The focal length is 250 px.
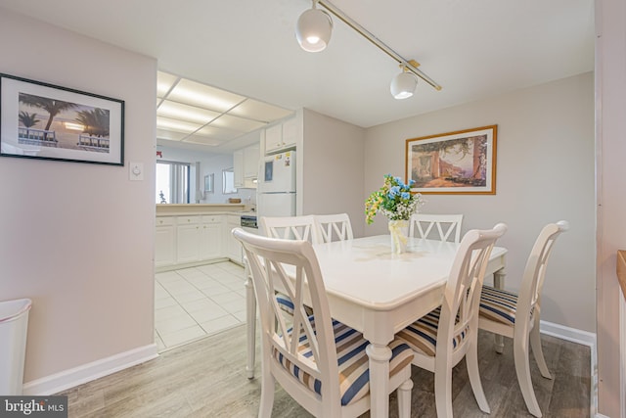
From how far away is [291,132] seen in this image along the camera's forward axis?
3.11 meters

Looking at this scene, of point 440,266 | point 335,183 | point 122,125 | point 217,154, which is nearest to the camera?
point 440,266

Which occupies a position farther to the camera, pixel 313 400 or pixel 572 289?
pixel 572 289

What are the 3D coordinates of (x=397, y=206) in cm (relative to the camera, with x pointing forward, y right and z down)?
(159, 55, -2)

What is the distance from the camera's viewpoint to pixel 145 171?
179 centimetres

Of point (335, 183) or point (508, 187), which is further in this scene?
point (335, 183)

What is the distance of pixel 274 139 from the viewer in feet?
11.2

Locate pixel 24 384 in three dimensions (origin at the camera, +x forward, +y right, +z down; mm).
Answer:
(1391, -1625, 988)

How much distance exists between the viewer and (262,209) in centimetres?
348

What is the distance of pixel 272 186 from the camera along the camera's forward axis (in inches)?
130

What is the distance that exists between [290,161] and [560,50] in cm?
246

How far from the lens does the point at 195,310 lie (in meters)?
2.49

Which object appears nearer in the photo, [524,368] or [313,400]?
[313,400]

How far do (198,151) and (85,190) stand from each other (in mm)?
4546

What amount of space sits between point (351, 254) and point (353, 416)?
2.78 feet

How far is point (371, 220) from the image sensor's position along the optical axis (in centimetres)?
156

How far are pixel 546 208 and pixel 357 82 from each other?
202 cm

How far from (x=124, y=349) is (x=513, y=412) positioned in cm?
239

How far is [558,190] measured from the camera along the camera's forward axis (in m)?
2.12

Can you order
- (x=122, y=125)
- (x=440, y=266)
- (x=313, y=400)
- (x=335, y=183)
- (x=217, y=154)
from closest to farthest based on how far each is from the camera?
(x=313, y=400), (x=440, y=266), (x=122, y=125), (x=335, y=183), (x=217, y=154)

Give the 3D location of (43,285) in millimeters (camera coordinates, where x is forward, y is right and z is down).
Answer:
(1458, -1594, 451)

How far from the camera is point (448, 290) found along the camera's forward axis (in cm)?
97

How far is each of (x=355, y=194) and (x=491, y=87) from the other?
1.86 meters
